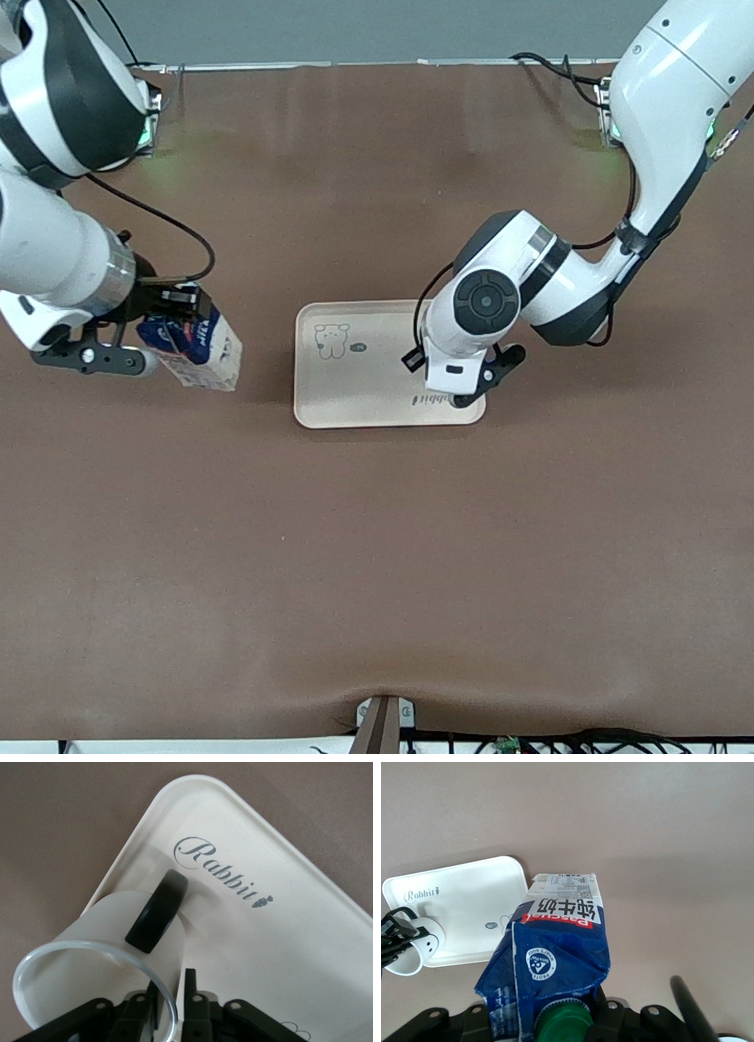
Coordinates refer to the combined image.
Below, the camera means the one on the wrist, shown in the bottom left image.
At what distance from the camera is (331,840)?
0.531 ft

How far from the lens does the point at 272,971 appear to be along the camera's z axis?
20.9 centimetres

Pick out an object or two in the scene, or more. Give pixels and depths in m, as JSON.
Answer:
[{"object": "cream tray", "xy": [280, 936], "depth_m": 0.194}, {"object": "white cup", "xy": [105, 931], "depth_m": 0.123}]

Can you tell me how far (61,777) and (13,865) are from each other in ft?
0.294

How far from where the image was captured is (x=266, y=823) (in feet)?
0.516

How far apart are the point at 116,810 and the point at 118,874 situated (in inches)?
1.91

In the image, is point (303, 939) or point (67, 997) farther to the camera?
point (303, 939)

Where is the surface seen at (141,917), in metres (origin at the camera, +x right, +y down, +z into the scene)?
(-0.024, 0.006, 0.115)

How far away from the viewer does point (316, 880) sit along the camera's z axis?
0.172 meters

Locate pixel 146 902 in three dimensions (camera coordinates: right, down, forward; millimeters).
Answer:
(-31, -2, 165)

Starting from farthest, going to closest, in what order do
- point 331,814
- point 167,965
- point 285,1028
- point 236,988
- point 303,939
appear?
point 236,988 → point 303,939 → point 331,814 → point 167,965 → point 285,1028

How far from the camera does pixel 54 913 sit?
0.209 meters

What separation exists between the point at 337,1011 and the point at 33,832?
32.0 cm

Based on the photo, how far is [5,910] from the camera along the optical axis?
0.212 meters

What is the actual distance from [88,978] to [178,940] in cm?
8.2

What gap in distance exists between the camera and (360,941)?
0.618ft

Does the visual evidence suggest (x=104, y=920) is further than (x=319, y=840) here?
No

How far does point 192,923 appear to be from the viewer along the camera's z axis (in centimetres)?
19.7
